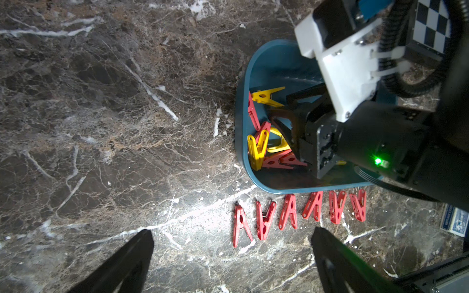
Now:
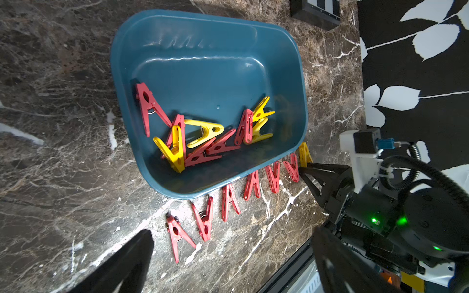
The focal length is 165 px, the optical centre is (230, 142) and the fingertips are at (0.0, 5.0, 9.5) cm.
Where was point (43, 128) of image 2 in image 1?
[180, 110]
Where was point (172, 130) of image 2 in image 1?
[260, 133]
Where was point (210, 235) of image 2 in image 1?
[265, 236]
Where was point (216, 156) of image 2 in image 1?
[288, 167]
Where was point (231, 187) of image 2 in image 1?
[294, 200]
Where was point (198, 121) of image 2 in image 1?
[280, 132]
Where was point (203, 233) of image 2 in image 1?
[261, 232]
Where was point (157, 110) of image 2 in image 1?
[253, 115]
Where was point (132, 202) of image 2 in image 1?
[215, 182]
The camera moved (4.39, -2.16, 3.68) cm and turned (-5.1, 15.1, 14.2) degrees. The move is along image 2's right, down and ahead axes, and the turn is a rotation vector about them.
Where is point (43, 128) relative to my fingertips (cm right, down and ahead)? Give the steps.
Same point in image 1: (180, 110)
Lens distortion: small
Without the rotation = (180, 110) rotated by (5.1, -15.1, -14.2) degrees = (116, 110)
Shift in x = 116 − 43 = 73 px
Pixels from centre = 116 − 230 = -114 px
Depth = (focal length × move right − pixels from centre × move ahead) / shift = (165 × 4.39 − (-114) × 3.68) / 73 = (724.35 − (-419.52)) / 73 = 1143.87 / 73 = 15.7 cm
Right of the camera ≈ -17.9 cm
Down from the camera ≈ -1.2 cm
Offset = (right, down, depth) − fingertips = (-17.9, -1.2, 15.7) − (0.0, 5.0, 9.5) = (-17.9, -6.2, 6.2) cm
Would closing now pinch that exact spot? no
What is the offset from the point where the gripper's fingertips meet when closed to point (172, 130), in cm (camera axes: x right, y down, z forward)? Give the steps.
Same point in image 1: (260, 133)
Lens distortion: small
Without the rotation = (260, 133) rotated by (5.1, -15.1, -14.2) degrees = (212, 117)
Shift in x = 212 − 172 = 40 px
Pixels from centre = 212 − 230 = -18 px
Depth = (focal length × move right − pixels from centre × move ahead) / shift = (165 × 4.39 − (-18) × 3.68) / 40 = (724.35 − (-66.24)) / 40 = 790.59 / 40 = 19.8 cm
Right of the camera ≈ -6.9 cm
Down from the camera ≈ -1.3 cm
Offset = (right, down, depth) − fingertips = (-6.9, -1.3, 19.8) − (0.0, 5.0, 9.5) = (-6.9, -6.3, 10.3) cm
Would closing now pinch that exact spot? no
